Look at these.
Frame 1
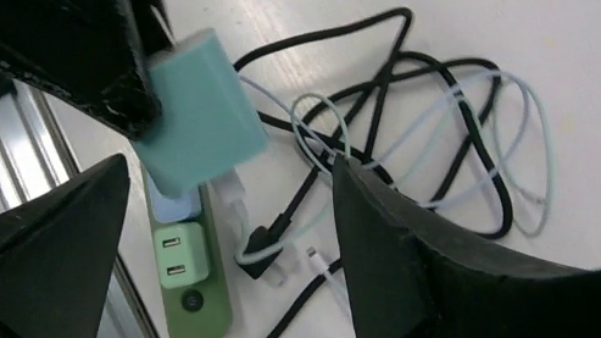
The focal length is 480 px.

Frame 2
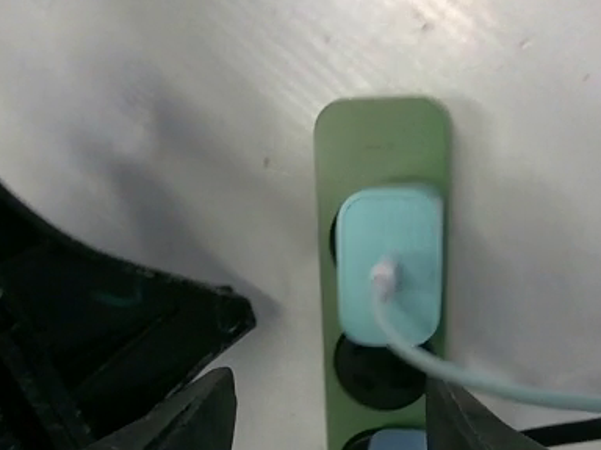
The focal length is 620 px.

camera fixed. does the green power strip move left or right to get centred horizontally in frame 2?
Left
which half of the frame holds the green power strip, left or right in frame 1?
Left
